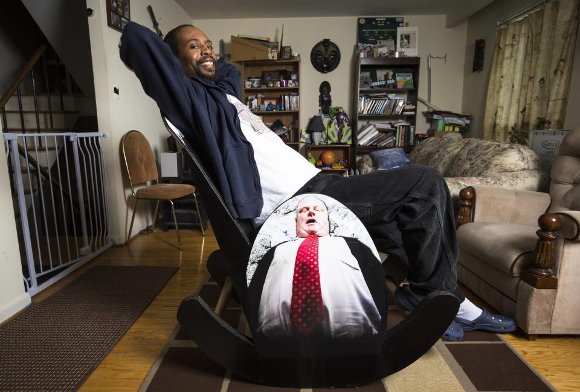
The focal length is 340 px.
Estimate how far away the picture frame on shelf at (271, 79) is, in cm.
469.9
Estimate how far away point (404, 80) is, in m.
4.545
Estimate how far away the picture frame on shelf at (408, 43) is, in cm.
453.1
